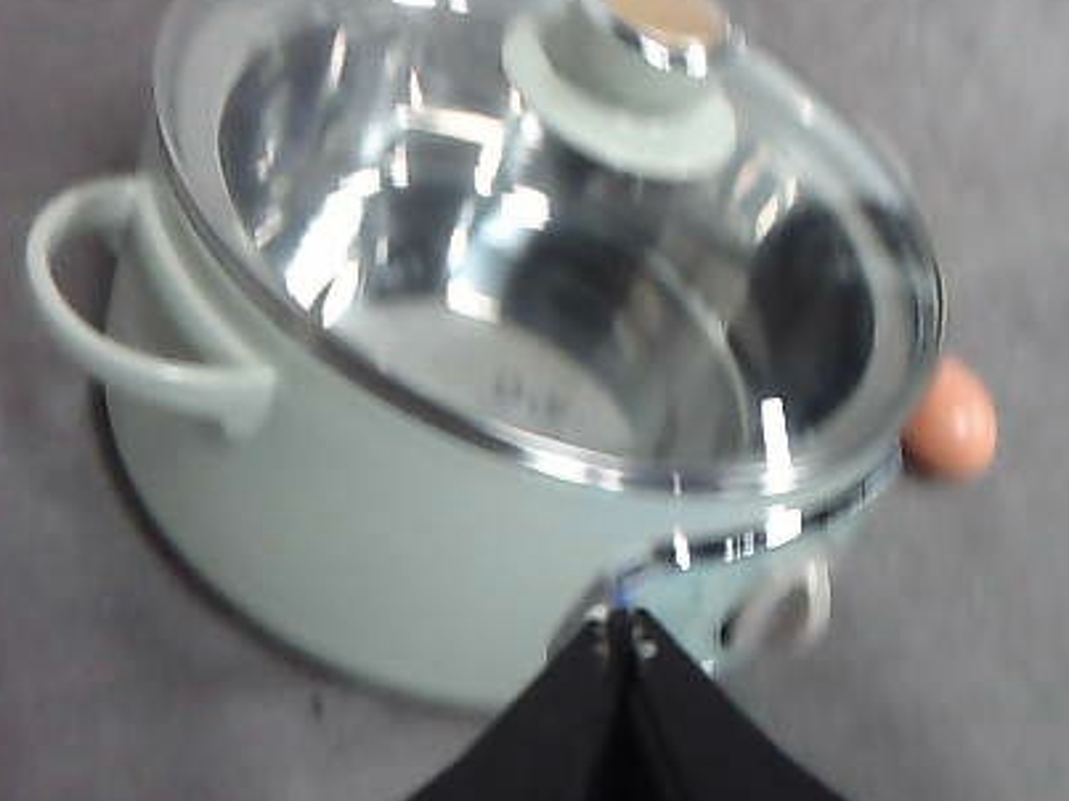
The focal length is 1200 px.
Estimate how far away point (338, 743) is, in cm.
35.7
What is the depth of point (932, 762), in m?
0.44
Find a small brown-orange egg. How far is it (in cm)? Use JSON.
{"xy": [953, 425], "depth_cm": 52.8}
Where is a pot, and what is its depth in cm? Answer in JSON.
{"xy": [523, 314], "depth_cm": 48.3}
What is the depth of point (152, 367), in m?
0.27
